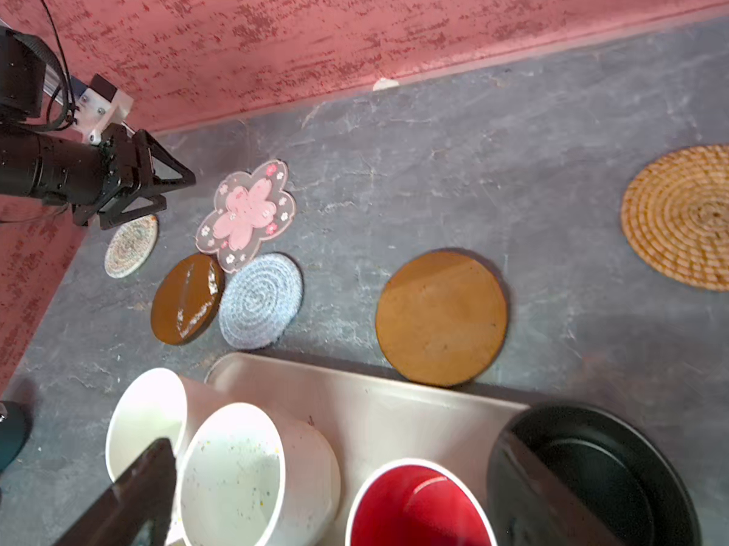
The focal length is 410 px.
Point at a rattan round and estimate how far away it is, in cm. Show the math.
Location: (726, 217)
Edges: (726, 145), (726, 291)
Span in the image = 291 - 145 = 146 px
Real span: about 10.6 cm
Depth = focal length * real span / span in the image = 410 * 10.6 / 146 = 29.8 cm
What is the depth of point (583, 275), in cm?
31.4
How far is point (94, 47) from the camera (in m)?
0.650
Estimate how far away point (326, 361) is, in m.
0.387
